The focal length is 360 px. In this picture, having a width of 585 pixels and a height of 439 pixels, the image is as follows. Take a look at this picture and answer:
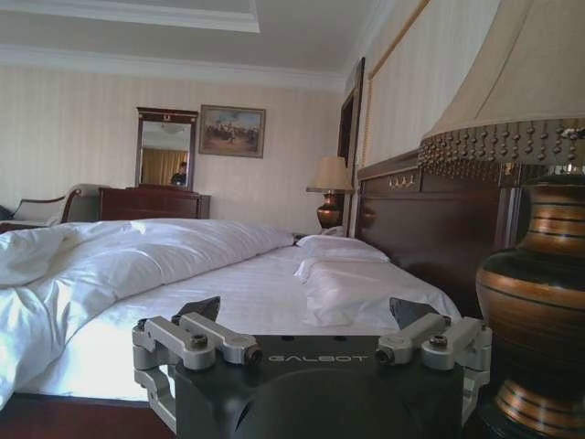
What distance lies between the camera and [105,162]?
14.552 feet

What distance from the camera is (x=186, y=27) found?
11.341 ft

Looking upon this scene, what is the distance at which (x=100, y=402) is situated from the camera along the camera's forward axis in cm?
92.1

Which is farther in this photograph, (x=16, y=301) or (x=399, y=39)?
(x=399, y=39)

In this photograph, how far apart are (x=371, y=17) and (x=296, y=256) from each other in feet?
7.01

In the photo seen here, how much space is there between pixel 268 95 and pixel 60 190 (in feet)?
9.34

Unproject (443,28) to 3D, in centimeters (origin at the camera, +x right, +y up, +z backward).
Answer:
(67.3, 83.9, -153.6)

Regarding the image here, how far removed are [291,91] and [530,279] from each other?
14.022 ft

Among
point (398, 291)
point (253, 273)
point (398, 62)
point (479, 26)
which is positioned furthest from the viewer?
point (398, 62)

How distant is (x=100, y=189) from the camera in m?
4.00

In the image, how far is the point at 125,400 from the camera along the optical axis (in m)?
0.92

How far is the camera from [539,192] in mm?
508

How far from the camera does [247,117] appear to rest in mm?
4406

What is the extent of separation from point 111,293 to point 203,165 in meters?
3.59

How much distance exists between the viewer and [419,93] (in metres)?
1.77

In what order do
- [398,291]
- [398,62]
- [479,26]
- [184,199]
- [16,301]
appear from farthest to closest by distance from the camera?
[184,199] → [398,62] → [479,26] → [398,291] → [16,301]

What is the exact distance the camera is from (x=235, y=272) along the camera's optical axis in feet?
5.39

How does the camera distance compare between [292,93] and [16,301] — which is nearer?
[16,301]

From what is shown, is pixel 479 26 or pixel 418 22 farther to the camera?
pixel 418 22

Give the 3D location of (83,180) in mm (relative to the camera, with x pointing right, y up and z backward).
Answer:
(-2553, 523, -4445)

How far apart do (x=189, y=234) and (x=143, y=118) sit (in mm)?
3391

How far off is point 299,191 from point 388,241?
102.21 inches

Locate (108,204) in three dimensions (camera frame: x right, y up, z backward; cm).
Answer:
(-202.2, 20.3, -401.2)
